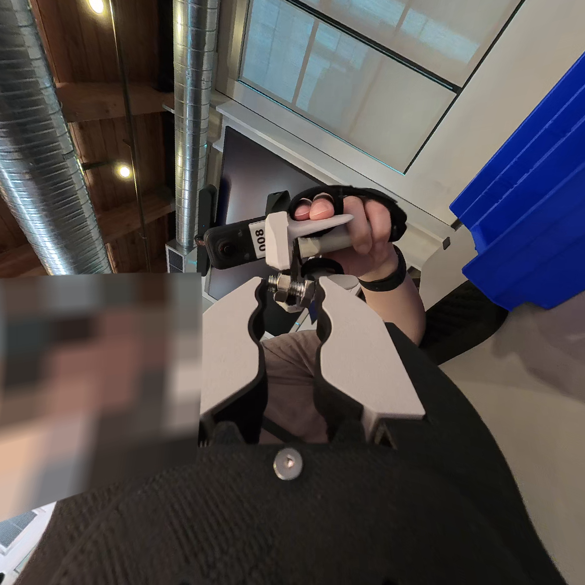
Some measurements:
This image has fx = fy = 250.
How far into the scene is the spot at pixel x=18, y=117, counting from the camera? 1.30 m.
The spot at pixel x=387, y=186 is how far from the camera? 2.59 m.
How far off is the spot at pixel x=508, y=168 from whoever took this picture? 0.35 m.
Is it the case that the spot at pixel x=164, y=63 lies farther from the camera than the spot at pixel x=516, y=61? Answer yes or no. Yes.
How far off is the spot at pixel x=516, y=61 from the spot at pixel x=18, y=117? 3.18 m.
